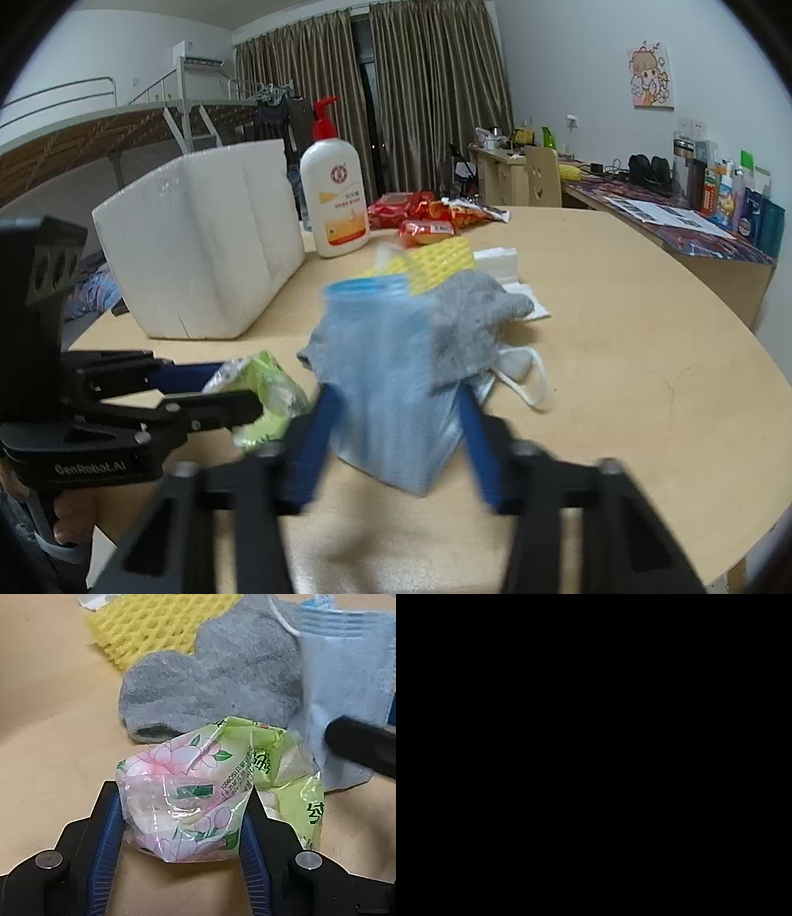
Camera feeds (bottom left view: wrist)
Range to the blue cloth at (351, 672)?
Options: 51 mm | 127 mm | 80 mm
127 mm
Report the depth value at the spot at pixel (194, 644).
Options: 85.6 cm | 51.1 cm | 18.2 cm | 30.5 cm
18.2 cm
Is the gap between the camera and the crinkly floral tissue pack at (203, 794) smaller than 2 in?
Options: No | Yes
No
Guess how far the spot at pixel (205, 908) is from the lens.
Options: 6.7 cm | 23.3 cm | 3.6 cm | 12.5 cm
12.5 cm
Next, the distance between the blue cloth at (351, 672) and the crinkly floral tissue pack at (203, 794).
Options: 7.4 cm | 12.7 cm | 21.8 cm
7.4 cm
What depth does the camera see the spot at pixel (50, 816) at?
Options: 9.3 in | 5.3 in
5.3 in
